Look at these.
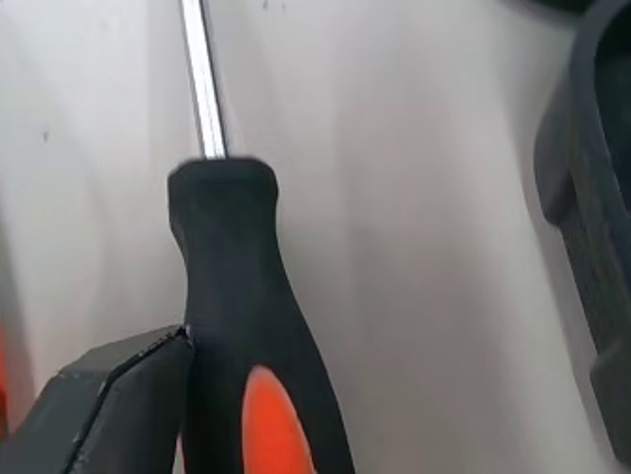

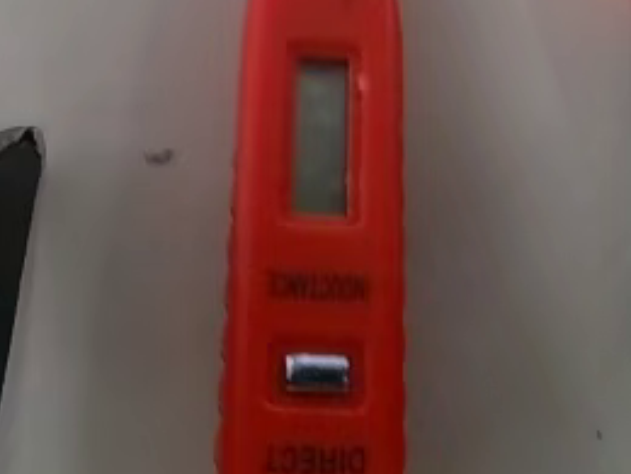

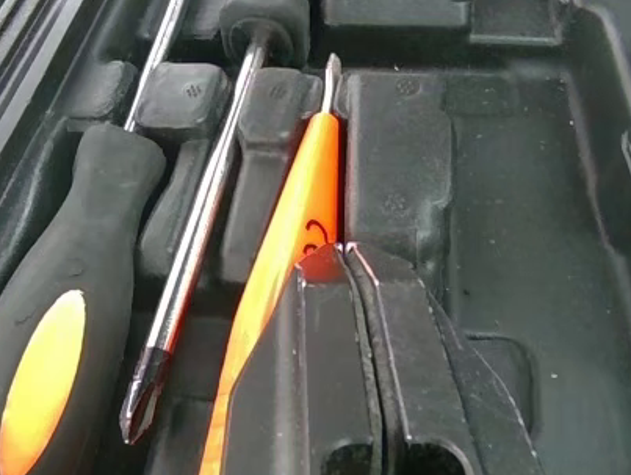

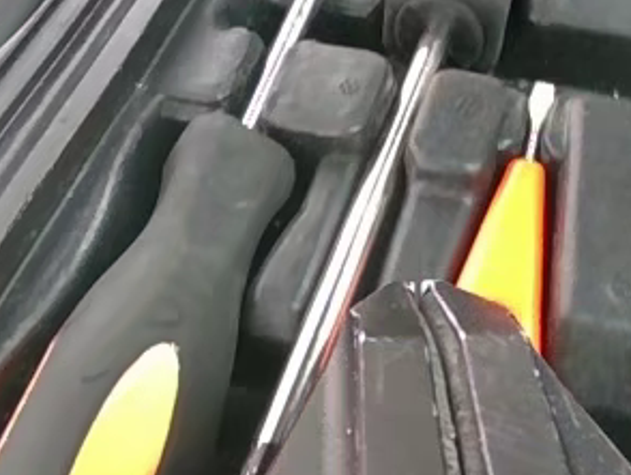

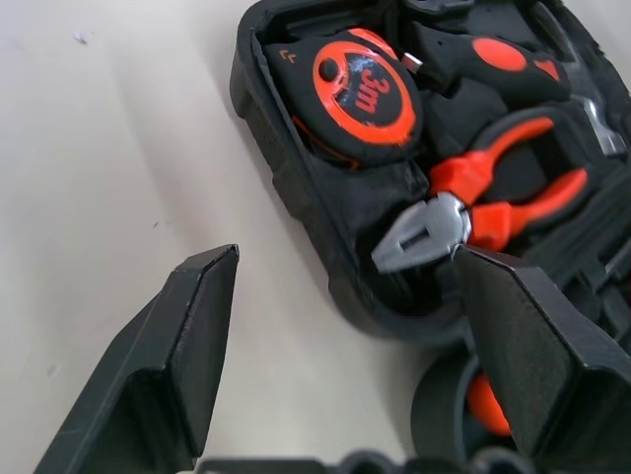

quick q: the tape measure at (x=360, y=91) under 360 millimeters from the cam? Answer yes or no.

Yes.

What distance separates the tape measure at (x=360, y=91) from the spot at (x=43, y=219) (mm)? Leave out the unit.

123

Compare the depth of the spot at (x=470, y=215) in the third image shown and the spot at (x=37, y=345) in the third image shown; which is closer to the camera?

spot at (x=37, y=345) in the third image shown

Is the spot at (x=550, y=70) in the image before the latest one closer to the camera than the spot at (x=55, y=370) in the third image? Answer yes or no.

No.

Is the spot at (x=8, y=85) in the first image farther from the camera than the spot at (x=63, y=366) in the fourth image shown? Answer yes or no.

Yes.

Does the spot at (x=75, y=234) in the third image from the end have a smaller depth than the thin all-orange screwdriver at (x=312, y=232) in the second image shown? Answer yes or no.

No.

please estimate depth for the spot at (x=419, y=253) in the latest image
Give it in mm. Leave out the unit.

148

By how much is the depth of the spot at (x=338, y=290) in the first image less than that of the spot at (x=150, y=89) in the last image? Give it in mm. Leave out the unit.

26

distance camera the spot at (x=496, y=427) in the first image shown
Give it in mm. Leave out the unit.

117

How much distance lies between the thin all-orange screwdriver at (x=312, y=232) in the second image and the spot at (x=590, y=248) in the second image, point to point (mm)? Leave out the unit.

32

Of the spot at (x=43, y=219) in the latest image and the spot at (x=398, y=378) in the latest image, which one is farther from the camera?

spot at (x=398, y=378) in the latest image

